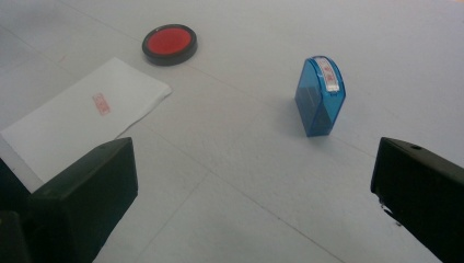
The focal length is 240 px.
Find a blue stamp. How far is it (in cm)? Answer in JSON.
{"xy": [320, 95], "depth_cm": 18.3}
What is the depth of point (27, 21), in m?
0.368
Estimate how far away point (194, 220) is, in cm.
18.6
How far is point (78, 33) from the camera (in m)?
0.344
